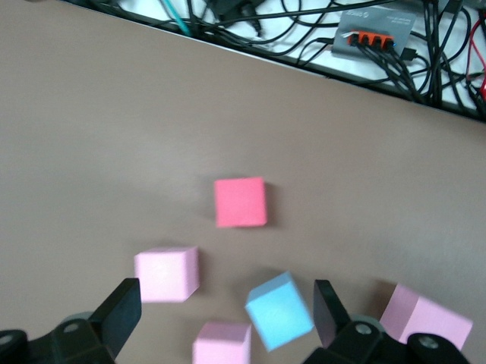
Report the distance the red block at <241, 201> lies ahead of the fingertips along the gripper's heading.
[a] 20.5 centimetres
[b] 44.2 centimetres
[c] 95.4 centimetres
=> a
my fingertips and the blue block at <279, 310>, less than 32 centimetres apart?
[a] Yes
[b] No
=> a
